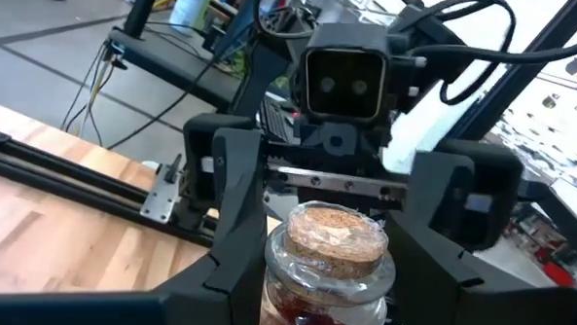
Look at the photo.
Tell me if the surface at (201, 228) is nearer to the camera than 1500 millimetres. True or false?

True.

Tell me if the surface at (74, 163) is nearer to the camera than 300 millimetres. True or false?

False.

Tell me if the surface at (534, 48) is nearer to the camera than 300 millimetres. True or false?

False.

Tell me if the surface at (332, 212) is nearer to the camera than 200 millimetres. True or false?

True.

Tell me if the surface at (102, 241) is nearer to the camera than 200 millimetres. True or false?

False.

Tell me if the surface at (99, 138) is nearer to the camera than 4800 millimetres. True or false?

True.

